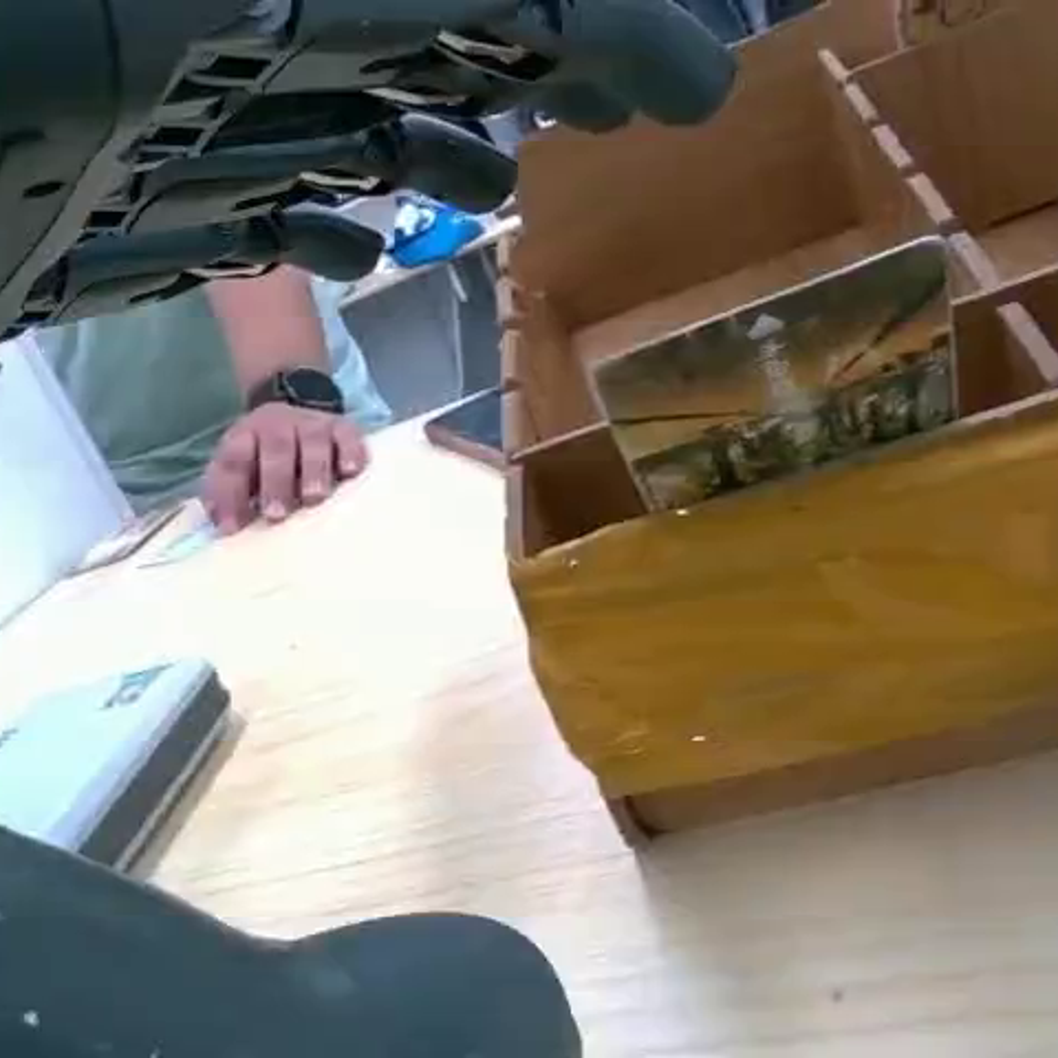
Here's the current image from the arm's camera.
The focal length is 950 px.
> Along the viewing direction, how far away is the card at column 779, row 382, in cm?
14.7
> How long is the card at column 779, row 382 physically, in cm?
5.3
